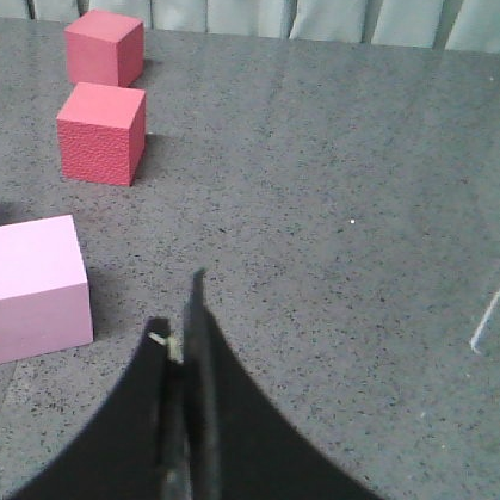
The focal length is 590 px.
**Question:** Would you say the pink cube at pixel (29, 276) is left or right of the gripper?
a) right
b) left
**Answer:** b

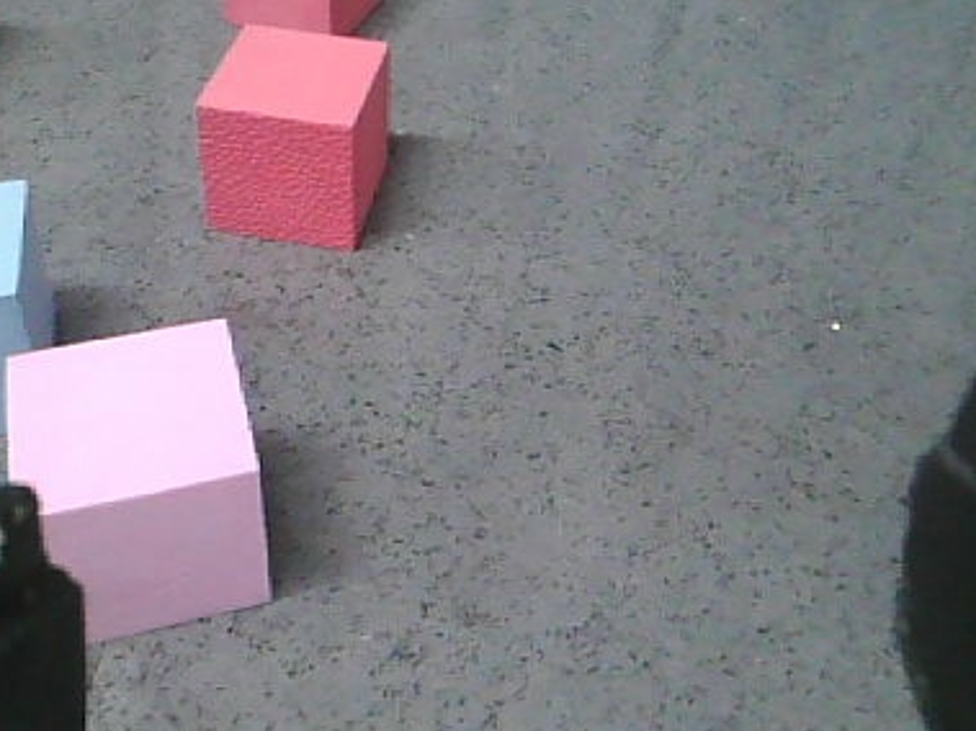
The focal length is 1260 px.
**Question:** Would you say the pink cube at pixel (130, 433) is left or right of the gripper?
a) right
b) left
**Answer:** b

